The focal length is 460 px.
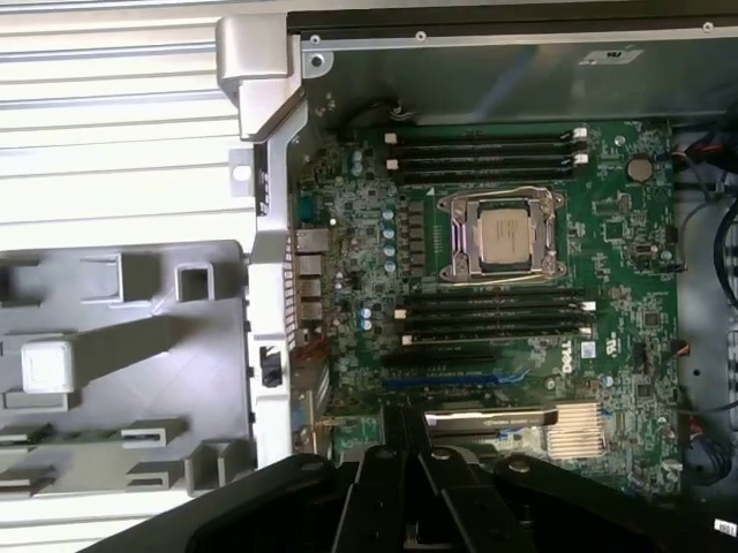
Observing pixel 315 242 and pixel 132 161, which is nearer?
pixel 315 242

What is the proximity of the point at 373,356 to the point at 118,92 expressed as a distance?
313 millimetres

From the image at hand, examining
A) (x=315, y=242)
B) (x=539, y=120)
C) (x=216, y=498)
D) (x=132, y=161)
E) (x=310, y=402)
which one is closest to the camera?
(x=216, y=498)

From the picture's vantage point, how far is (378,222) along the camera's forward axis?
36.5 cm

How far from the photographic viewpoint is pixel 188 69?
38.4 cm

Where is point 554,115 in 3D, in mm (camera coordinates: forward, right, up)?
(355, 146, 131)

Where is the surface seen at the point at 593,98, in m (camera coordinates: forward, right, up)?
(0.318, 0.159, 0.130)

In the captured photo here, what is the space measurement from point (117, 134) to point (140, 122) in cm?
2.2

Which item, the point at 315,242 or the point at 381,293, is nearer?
the point at 315,242

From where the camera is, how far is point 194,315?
37.9 cm

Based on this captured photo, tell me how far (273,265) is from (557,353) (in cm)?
25.8

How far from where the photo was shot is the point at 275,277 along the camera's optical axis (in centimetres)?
21.5

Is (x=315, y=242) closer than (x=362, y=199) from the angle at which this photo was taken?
Yes

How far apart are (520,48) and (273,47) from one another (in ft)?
0.397

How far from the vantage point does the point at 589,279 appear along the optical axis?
14.34 inches

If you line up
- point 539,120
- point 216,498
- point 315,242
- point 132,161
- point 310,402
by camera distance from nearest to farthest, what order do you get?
1. point 216,498
2. point 310,402
3. point 315,242
4. point 539,120
5. point 132,161

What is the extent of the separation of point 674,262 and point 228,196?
1.215 ft

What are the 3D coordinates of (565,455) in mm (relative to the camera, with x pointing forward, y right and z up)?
(364, 159, -141)

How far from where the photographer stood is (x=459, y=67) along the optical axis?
254 mm

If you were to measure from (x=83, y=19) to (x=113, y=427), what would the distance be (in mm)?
351

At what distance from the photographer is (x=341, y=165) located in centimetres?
36.5

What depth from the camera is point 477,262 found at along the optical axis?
14.14 inches

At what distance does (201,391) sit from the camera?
1.250 ft
